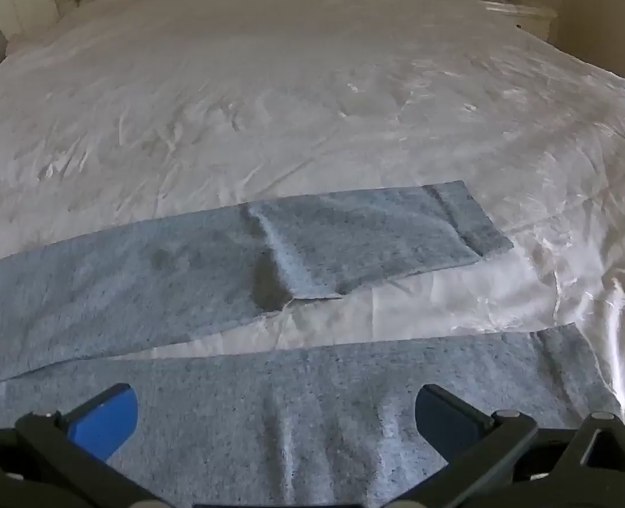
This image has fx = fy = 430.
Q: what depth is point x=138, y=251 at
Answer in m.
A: 0.502 meters.
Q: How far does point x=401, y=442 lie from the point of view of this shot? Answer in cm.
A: 33.3 centimeters.
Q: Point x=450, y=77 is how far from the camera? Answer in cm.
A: 81.5 centimeters.
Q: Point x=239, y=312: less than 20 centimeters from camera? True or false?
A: False.
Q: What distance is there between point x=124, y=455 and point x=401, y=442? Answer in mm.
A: 240 millimeters.
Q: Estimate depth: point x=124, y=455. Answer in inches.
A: 12.8 inches.
